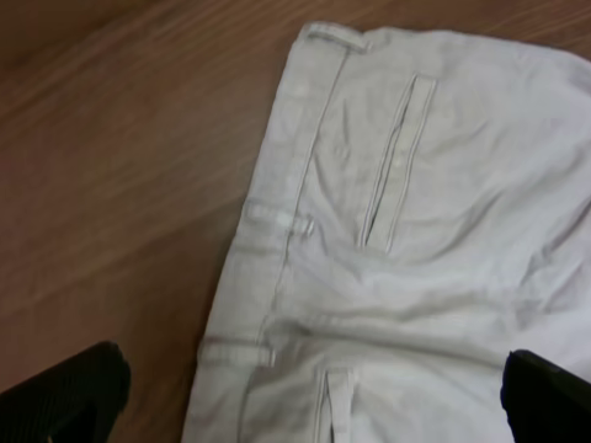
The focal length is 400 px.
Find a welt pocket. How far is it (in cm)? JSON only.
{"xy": [392, 180], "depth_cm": 31.8}
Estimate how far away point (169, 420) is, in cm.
28.8
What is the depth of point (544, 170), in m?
0.333
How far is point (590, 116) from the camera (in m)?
0.341
